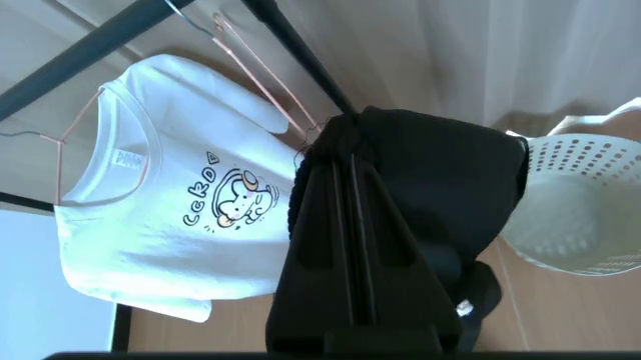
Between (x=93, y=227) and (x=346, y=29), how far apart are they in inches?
22.21

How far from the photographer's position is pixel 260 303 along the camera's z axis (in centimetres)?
155.6

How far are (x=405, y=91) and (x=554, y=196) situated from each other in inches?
28.88

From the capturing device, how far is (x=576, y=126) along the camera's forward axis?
3.885 ft

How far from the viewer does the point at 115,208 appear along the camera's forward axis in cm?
54.8

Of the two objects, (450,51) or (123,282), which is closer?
(123,282)

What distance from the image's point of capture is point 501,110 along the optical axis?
1061 mm

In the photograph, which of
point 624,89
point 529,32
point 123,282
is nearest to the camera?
point 123,282

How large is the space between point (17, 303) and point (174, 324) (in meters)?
0.676

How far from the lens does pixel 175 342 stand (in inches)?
67.31

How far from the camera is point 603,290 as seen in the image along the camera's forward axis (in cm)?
103.2

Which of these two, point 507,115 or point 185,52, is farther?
point 507,115

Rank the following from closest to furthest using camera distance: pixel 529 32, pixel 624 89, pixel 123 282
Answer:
pixel 123 282 → pixel 529 32 → pixel 624 89

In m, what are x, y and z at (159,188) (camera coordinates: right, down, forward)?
(-0.298, 0.013, 0.614)

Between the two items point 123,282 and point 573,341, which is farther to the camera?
point 573,341

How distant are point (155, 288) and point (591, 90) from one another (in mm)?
1279

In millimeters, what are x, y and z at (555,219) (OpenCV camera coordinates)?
(820, 133, 1138)

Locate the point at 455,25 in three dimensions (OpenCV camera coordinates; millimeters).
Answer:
(289, -332, 696)

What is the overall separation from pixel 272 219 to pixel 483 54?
2.166 feet

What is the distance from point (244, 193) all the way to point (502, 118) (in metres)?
0.901

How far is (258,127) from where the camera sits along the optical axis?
2.584 ft

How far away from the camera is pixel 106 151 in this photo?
529 mm

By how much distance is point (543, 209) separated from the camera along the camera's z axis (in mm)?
1160
